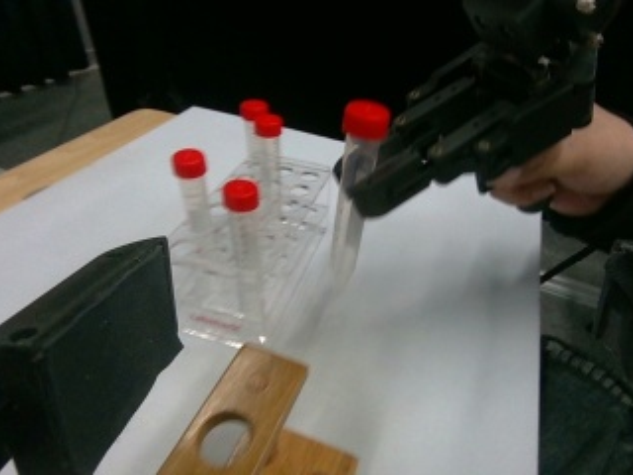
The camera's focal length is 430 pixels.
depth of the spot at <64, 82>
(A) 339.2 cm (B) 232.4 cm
B
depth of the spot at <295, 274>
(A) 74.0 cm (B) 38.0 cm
B
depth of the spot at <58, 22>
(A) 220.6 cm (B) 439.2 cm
A
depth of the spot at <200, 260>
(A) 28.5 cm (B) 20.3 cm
A
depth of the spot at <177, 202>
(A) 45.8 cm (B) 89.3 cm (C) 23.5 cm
A
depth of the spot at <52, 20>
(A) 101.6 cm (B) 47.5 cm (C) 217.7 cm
C
